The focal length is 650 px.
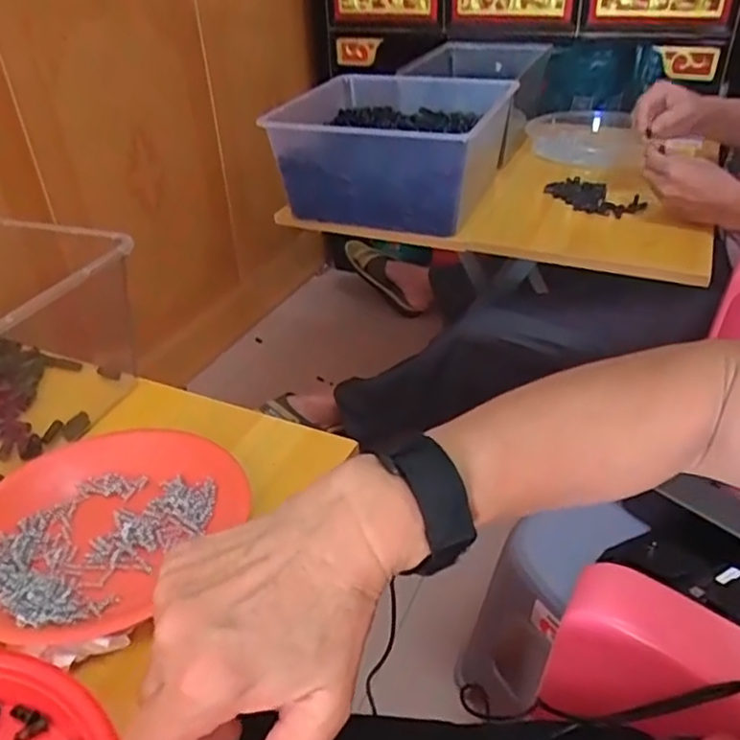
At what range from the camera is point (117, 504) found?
1.618ft

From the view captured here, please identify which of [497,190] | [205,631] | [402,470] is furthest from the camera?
[497,190]

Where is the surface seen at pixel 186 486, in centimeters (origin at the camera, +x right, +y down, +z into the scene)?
(-14.3, 9.0, 50.5)

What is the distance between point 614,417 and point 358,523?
0.440ft

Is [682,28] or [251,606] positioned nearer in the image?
[251,606]

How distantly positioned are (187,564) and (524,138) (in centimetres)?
104.5

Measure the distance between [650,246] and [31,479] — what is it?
85.5cm

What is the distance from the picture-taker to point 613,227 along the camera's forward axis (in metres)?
0.947

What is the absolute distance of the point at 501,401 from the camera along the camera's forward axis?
1.053 feet

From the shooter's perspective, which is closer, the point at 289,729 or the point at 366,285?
the point at 289,729

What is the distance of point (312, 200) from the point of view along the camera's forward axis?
0.915m

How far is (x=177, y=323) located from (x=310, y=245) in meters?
0.430

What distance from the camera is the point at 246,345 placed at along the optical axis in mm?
1641

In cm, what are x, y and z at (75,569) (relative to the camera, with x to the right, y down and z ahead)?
(-20.0, 13.5, 44.1)

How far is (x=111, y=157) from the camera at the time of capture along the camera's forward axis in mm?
1252

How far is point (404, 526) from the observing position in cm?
27.2

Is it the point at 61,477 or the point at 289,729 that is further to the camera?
the point at 61,477

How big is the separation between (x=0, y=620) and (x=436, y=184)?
67.9cm

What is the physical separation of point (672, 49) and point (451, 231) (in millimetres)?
887

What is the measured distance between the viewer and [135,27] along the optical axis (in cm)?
119.5

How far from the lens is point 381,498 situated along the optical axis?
0.276m

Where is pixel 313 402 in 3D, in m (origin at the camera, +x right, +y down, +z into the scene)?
(-0.112, 0.064, 1.298)

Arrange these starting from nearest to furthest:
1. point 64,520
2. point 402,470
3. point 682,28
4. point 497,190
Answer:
point 402,470 → point 64,520 → point 497,190 → point 682,28
